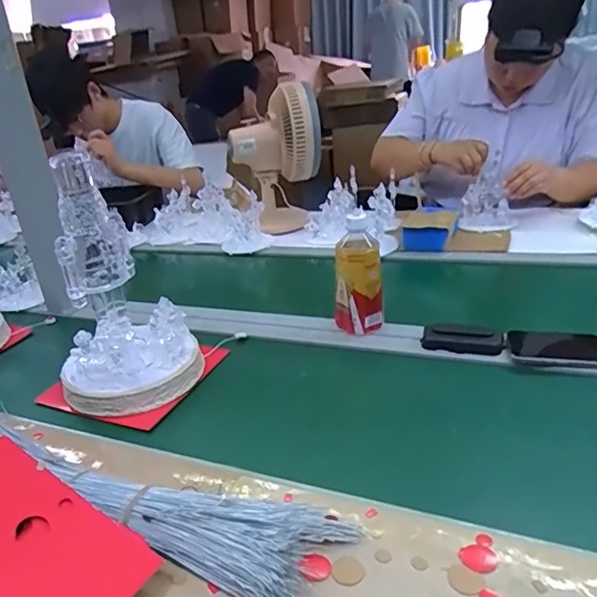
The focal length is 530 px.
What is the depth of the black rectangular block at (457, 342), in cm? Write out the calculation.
Edges: (420, 338), (505, 346)
Actual size ≈ 12.1 cm
Apparent size = √((505 - 420)² + (346 - 338)²) = 85 px
Depth = focal length × actual size / apparent size = 530 × 12.1 / 85 = 75.4 cm
